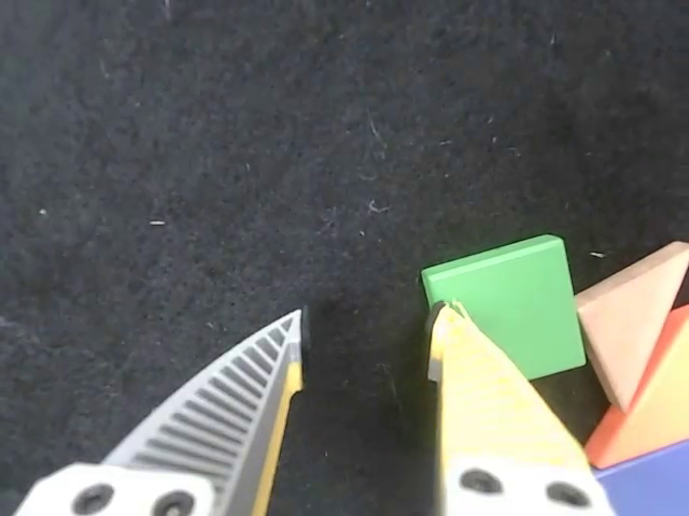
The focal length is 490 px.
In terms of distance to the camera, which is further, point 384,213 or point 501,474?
point 384,213

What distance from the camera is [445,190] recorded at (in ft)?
0.401

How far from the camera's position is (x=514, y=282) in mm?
120

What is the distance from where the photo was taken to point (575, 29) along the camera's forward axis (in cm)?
11.6

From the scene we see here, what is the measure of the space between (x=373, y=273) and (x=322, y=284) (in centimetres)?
1.3

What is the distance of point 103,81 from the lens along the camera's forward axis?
111 mm

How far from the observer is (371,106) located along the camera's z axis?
116 millimetres

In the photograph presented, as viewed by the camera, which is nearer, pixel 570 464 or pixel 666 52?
pixel 570 464

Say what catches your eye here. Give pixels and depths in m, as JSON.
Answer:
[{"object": "green square", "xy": [506, 302], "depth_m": 0.121}, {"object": "tan triangle", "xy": [635, 324], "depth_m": 0.126}]

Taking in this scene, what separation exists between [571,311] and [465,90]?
6.0 cm

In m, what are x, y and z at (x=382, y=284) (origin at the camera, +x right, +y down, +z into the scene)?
(0.013, 0.008, 0.126)

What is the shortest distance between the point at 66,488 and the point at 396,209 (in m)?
0.087

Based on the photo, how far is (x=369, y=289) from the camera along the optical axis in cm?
12.6

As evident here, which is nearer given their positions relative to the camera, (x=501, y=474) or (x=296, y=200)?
(x=501, y=474)

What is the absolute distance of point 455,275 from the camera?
12.0 centimetres

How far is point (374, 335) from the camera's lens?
0.129 metres

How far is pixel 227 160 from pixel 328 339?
0.052 m

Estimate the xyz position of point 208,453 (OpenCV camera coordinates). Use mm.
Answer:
(-21, 33, 81)
